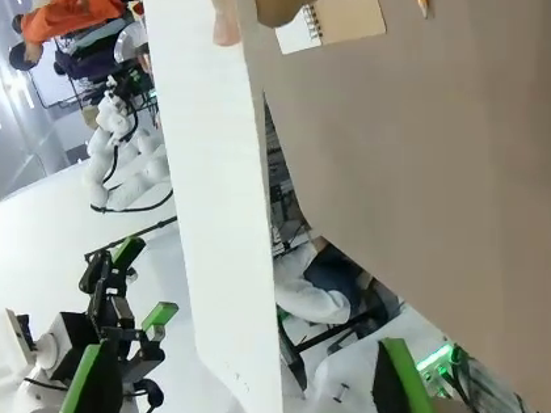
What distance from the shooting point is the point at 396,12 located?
381 millimetres

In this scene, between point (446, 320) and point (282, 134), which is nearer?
point (446, 320)

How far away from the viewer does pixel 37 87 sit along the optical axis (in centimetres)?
536.3

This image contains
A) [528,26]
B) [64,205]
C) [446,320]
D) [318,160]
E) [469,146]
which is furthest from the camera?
[64,205]

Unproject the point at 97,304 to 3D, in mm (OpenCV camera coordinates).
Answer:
(-197, 109, 496)

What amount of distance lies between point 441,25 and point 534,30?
0.094 m

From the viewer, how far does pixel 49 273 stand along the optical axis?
13.517 feet

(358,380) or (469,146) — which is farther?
(358,380)

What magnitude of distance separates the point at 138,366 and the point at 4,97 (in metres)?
5.398

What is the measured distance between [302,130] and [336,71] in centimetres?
20.1

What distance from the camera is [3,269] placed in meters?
3.958

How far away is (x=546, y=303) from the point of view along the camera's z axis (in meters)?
0.337

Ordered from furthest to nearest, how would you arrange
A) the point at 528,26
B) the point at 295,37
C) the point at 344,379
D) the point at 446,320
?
the point at 344,379 > the point at 295,37 > the point at 446,320 > the point at 528,26

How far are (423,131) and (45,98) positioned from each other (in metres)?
6.099

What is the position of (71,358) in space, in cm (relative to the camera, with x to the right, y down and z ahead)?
(-21.3, 15.9, 45.0)

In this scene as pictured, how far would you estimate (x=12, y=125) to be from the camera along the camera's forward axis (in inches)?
191.20

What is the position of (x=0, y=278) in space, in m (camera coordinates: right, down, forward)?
(-2.606, 0.676, 3.971)

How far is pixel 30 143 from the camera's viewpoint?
17.170 ft

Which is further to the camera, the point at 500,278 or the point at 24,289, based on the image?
the point at 24,289

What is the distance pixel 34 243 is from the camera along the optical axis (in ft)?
13.120

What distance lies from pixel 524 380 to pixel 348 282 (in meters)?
2.860

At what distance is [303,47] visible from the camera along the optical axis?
0.595 metres

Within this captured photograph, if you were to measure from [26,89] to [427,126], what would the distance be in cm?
597.0
